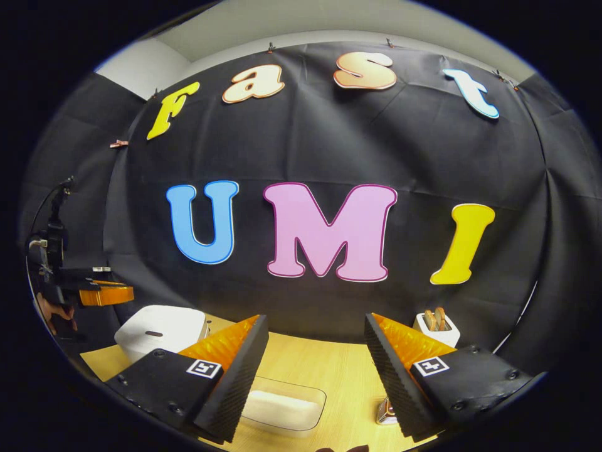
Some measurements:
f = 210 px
Is the rice cooker at (161, 326) nearer to the camera than the toaster at (437, 326), or the other way round? the rice cooker
Is the camera closer to the spot at (192, 200) than to the spot at (364, 230)? no
distance from camera to the spot at (270, 366)? 492 mm
The spot at (293, 349) and the spot at (295, 123): which of them is farther from the lens? the spot at (293, 349)
What depth would a depth sensor at the camera report for the spot at (401, 163)? 471 mm
What is the depth value of the spot at (295, 208)? 541 mm
